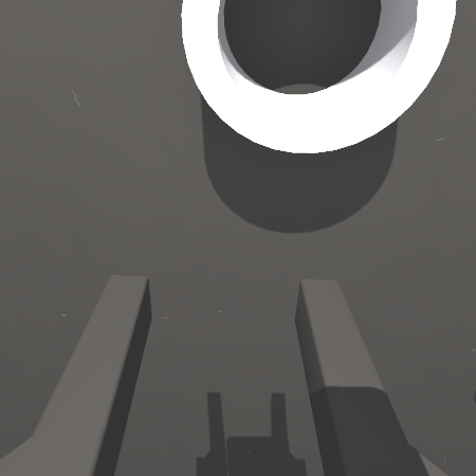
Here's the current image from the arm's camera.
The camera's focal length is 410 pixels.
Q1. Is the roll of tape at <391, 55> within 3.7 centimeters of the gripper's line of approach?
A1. No.

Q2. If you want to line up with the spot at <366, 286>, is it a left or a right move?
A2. right

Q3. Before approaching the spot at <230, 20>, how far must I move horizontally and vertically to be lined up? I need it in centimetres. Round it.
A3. 0 to the right, 5 up

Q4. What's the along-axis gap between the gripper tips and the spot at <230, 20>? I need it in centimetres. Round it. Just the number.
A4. 14

